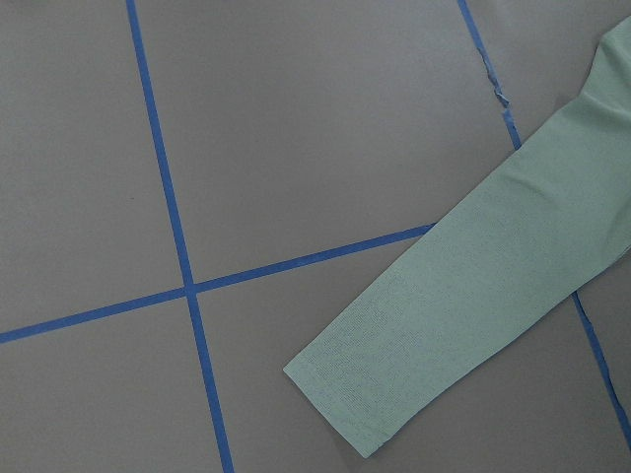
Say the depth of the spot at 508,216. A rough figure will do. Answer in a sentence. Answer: It's 52 centimetres away.
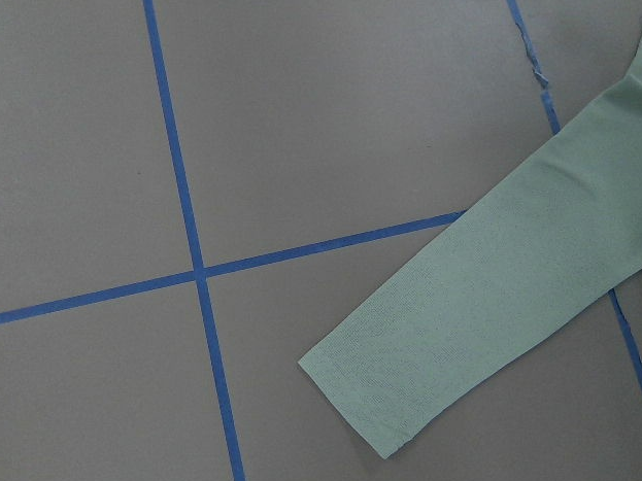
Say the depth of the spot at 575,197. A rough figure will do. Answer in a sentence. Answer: It's 50 centimetres away.
